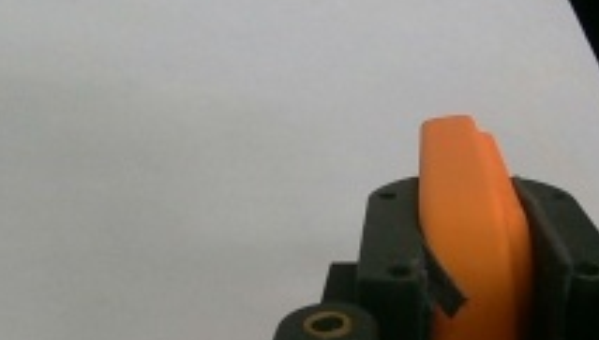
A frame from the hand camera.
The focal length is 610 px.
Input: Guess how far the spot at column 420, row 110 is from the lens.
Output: 0.33 m
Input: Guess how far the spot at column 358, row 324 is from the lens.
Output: 0.07 m
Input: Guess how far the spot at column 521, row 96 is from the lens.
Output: 0.40 m
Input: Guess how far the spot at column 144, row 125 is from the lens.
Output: 0.24 m
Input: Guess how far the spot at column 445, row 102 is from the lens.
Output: 0.35 m
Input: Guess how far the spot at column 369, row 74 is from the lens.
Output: 0.32 m
